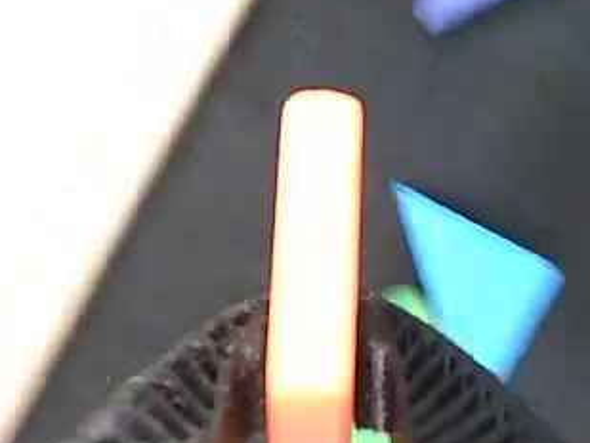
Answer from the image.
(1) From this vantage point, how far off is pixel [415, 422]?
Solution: 103 millimetres
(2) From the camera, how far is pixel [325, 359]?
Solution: 109 millimetres
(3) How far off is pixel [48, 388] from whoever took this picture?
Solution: 199 millimetres
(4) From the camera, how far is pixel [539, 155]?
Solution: 178 millimetres
